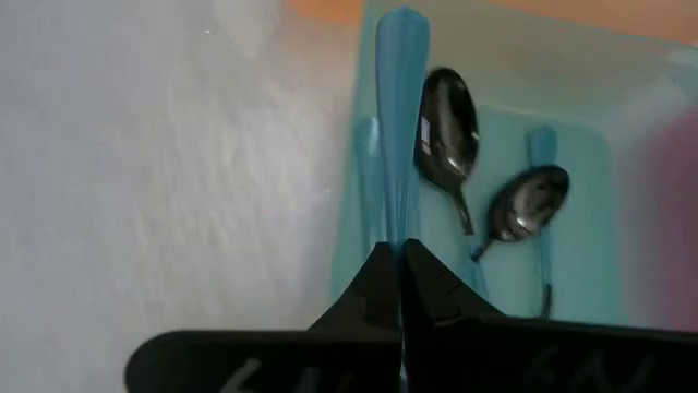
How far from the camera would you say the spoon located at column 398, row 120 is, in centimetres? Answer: ~12.0 cm
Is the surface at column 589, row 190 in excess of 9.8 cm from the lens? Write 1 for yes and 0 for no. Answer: 1
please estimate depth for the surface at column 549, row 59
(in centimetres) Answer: ~24.0 cm
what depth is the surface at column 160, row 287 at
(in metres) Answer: ~0.176 m
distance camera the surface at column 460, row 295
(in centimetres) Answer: ~7.1 cm
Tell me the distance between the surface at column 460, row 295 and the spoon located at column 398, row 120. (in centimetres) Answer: ~6.7 cm
